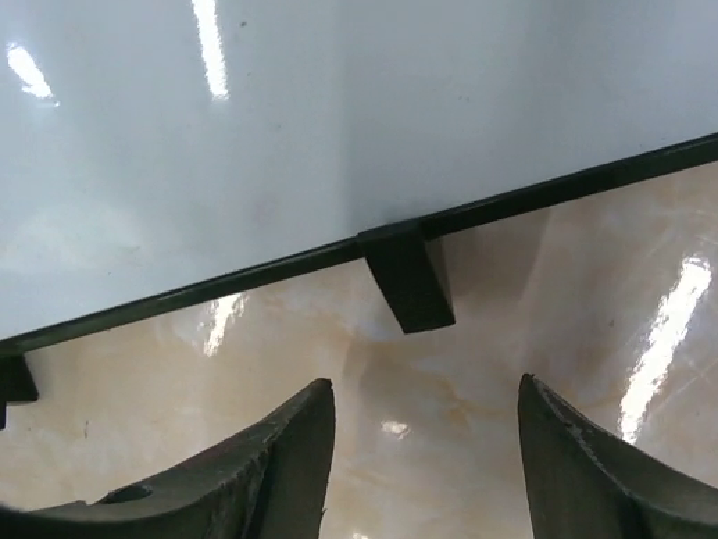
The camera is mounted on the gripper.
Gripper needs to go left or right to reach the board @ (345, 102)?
left
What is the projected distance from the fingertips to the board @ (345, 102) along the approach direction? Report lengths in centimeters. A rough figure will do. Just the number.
6
